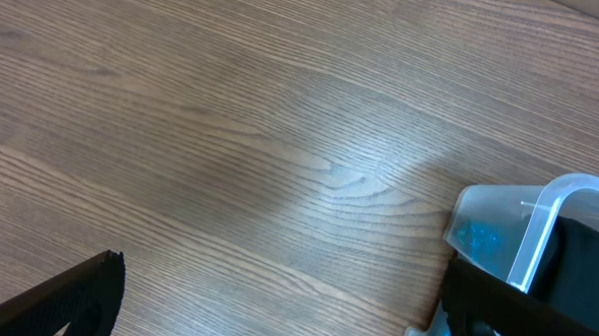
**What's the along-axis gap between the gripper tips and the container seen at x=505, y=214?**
6.4 inches

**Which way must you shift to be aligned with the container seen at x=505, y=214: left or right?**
right

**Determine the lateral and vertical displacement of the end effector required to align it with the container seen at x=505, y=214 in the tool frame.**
right: 7.6 inches, down: 3.9 inches

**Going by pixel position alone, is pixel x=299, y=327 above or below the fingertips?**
below

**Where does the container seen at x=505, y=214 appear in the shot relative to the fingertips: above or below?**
above

